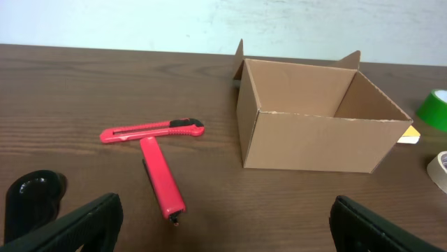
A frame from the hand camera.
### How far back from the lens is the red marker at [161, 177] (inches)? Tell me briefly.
9.5 inches, roughly.

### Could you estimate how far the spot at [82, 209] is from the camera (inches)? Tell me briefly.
About 3.0 inches.

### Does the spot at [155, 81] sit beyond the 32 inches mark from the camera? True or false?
False

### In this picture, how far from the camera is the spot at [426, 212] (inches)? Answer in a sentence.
It's about 11.3 inches away.

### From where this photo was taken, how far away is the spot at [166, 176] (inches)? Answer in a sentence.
The camera is 9.5 inches from the spot at [166, 176].

